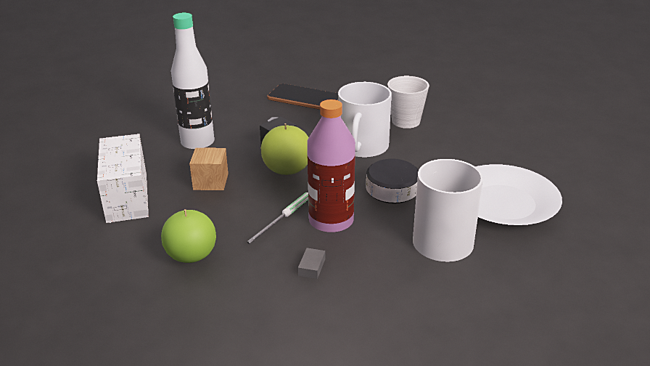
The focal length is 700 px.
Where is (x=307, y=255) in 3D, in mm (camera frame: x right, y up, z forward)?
(-24, -100, 956)

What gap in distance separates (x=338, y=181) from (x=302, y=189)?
0.498 ft

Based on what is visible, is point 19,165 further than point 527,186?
Yes

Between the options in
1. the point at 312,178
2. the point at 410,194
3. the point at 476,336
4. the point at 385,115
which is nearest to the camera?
the point at 476,336

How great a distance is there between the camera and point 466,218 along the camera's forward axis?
931 mm

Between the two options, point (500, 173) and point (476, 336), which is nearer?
point (476, 336)

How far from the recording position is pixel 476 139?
1252 millimetres

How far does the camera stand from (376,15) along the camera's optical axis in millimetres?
1790

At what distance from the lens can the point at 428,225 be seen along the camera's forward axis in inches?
37.24

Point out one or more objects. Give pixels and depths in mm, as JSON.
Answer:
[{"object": "can", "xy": [392, 181], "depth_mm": 1074}, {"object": "bottle", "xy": [191, 87], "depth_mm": 1165}, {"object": "cup", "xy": [408, 103], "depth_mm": 1251}, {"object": "block", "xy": [311, 263], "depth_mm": 943}]

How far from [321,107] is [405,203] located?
0.234 meters

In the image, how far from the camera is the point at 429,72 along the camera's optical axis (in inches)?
58.86

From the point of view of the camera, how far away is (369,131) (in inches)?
46.25

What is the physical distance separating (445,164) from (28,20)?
127.9 cm

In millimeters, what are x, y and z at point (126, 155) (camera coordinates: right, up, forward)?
(-302, 43, 1062)

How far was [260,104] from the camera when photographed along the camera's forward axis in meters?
1.373

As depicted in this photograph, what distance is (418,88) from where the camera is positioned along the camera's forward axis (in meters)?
1.296

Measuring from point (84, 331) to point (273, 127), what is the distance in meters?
0.481
